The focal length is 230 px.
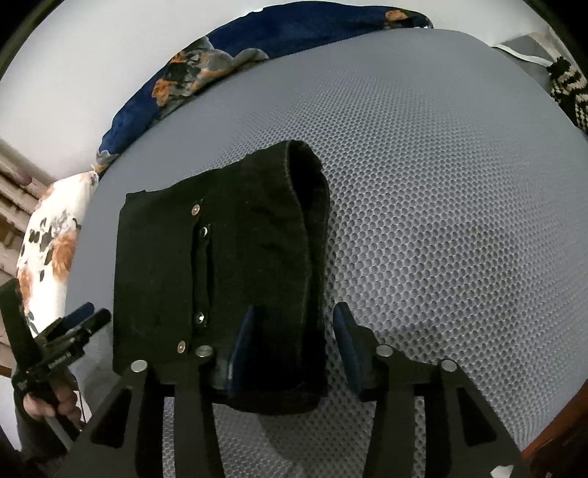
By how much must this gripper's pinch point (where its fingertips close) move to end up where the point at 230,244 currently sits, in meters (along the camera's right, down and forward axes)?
(-0.042, -0.040, 0.023)

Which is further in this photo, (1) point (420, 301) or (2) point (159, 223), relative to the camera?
(2) point (159, 223)

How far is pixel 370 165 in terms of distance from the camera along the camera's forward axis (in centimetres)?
18.5

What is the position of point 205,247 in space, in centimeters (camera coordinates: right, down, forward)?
(-6.4, -0.2, 16.3)

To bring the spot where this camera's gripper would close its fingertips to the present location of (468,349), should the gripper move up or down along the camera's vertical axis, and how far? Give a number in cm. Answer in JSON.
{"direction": "down", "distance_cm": 2.9}

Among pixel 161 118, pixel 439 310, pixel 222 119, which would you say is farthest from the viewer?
pixel 161 118

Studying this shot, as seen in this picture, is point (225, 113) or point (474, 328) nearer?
point (474, 328)

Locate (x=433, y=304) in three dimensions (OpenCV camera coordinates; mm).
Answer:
(94, 37, 128)

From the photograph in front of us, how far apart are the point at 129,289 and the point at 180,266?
87 mm

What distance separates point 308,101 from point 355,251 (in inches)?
8.53

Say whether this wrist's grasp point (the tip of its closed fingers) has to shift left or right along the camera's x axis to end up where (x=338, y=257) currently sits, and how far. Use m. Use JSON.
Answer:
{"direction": "right", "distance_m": 0.033}

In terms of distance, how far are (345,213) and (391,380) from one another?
5.37 inches

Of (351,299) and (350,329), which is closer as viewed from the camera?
(350,329)

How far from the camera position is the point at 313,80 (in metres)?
0.272

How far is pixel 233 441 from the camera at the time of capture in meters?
0.136

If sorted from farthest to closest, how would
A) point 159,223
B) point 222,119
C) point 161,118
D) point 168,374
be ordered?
point 161,118
point 222,119
point 159,223
point 168,374

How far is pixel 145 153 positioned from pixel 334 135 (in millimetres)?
437

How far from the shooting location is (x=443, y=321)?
0.122 m

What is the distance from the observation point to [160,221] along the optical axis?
0.202 m

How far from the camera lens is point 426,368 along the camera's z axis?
0.065 m

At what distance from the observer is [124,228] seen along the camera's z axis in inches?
8.88

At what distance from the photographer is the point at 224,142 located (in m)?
0.286

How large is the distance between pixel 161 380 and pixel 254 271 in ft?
0.288

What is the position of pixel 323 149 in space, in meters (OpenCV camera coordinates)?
(0.032, -0.099, 0.212)

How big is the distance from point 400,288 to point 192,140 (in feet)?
1.222

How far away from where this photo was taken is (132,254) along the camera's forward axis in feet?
0.676

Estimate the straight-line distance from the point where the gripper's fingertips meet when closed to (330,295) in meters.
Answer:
0.038
